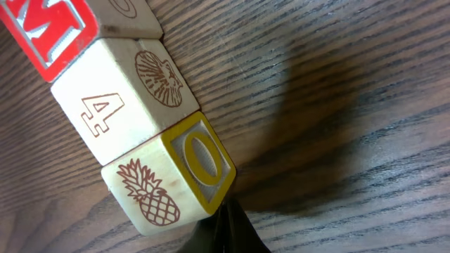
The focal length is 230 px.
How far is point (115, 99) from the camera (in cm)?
6.6
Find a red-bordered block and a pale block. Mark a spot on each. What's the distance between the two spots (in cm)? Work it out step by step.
Red-bordered block: pixel (52, 25), depth ≈ 6.5 cm
Pale block: pixel (169, 179), depth ≈ 6.7 cm
Difference across the image ≈ 5.6 cm
Depth difference = 6.7 − 6.5 = 0.2 cm
Distance = √(difference across the image² + depth difference²) = √(5.6² + 0.2²) = 5.6 cm
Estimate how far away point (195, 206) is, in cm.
6.8
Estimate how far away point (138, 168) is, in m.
0.070
